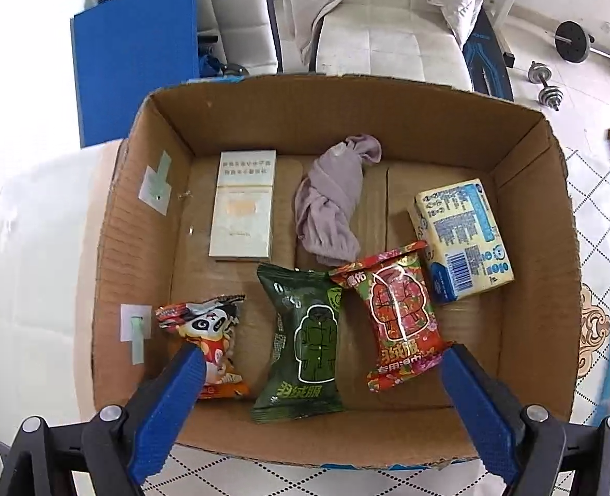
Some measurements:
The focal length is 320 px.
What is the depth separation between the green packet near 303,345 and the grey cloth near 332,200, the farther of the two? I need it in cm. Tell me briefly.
4.0 cm farther.
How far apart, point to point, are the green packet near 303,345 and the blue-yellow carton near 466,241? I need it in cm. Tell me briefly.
About 15.0 cm.
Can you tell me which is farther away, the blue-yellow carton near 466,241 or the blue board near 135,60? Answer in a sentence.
The blue board, it's more distant.
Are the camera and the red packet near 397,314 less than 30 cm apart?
Yes
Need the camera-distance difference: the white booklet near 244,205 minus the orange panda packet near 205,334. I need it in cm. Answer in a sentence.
It's 5.6 cm deeper.
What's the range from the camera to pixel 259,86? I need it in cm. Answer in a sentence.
Its depth is about 21.6 cm.
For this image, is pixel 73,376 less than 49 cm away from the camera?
Yes
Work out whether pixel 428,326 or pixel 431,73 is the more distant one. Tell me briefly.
Pixel 431,73, I'd say.
